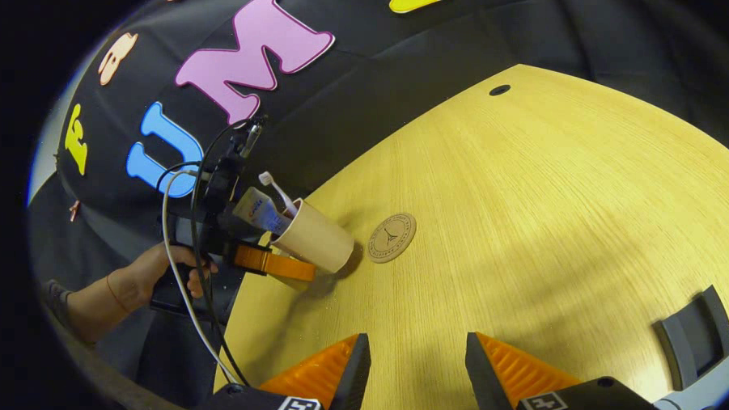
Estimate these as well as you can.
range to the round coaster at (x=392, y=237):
0.362 m.
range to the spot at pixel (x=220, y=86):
0.533 m.
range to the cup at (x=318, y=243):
0.315 m.
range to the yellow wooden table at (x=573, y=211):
0.181 m.
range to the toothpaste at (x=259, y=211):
0.299 m.
